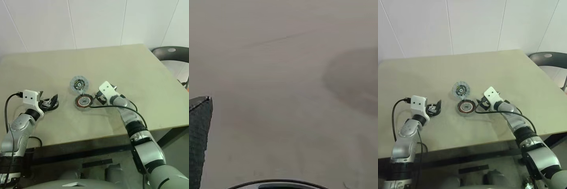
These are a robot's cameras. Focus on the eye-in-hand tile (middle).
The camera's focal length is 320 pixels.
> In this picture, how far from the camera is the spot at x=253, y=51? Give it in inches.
11.0
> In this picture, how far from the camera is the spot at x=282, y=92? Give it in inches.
9.1
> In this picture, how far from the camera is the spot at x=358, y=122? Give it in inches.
7.9
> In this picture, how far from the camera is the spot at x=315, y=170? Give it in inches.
6.9
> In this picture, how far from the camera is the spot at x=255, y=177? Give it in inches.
6.8
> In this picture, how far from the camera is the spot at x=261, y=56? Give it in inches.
10.7
